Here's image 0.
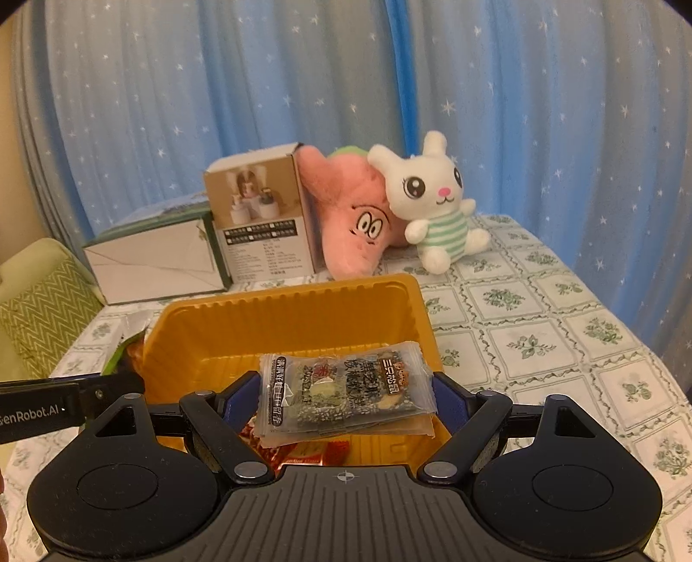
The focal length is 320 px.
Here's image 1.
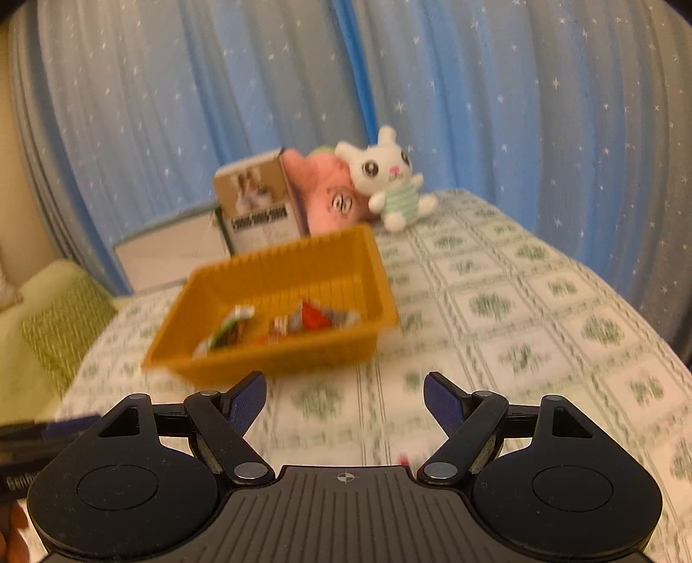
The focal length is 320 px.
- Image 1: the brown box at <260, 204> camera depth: 56 cm.
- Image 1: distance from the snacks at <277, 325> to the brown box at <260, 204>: 29 cm.
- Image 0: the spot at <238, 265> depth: 48 cm.
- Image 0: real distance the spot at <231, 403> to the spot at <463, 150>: 60 cm.
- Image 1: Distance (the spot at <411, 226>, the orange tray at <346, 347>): 35 cm.
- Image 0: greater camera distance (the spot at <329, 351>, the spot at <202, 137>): The spot at <202, 137>.
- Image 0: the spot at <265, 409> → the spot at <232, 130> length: 79 cm.
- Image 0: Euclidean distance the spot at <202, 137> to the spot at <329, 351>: 67 cm.
